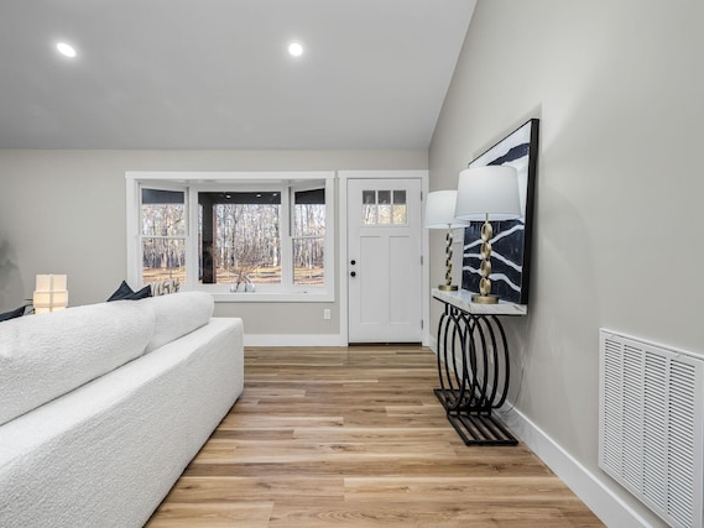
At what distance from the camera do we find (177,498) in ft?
5.19

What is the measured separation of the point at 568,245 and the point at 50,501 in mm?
2007

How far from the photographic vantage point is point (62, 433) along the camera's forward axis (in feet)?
3.16

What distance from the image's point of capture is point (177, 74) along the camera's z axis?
3370 millimetres

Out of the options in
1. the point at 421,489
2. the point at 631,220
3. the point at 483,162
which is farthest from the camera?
the point at 483,162

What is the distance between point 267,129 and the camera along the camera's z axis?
3974 millimetres

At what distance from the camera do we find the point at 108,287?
4.21m

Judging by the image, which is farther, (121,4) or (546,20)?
(121,4)

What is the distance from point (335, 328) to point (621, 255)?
10.6 feet

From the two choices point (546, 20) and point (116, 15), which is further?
point (116, 15)

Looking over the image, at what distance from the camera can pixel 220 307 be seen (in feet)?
14.2

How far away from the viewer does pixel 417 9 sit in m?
2.93

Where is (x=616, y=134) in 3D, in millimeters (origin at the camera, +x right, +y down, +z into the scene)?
(976, -480, 1449)

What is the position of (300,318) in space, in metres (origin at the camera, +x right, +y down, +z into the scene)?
(-0.60, 0.62, 4.33)

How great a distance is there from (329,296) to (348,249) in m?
0.57

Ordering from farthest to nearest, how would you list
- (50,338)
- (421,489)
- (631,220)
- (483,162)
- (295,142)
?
(295,142) > (483,162) > (421,489) > (631,220) > (50,338)

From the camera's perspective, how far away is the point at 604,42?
4.98ft

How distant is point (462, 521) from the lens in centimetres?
148

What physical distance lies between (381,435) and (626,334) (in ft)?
4.36

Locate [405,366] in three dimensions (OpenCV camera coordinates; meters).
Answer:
(0.48, 0.94, 3.53)

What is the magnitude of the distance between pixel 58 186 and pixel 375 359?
12.9 feet

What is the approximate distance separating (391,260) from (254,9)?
2655 millimetres
